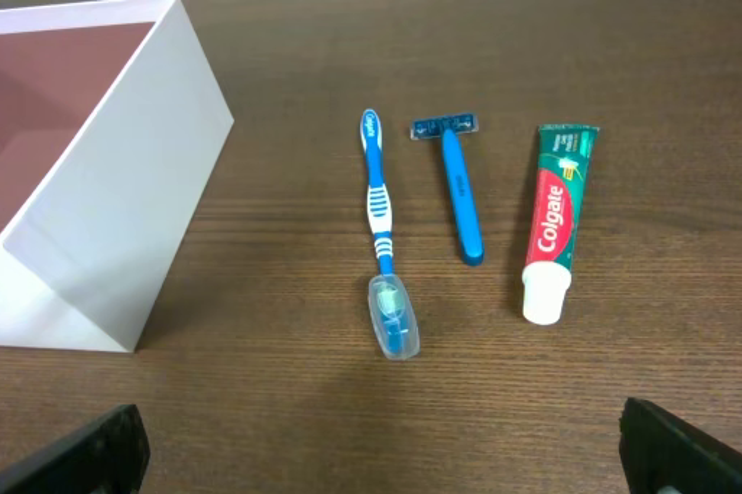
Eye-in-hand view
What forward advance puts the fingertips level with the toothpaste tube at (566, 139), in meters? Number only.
0.209

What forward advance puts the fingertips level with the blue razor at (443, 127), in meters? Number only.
0.235

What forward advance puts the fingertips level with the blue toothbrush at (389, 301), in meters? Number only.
0.113

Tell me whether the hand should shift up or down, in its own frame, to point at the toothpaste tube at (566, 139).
up

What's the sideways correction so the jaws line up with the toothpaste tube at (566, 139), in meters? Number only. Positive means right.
0.114

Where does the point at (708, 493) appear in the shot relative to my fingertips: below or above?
Below.

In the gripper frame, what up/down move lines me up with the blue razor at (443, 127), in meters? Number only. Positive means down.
-0.023

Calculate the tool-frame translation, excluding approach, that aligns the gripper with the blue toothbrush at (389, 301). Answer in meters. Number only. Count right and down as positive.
[0.008, 0.035]

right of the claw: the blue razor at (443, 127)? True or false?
True.

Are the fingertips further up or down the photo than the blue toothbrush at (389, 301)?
Down.

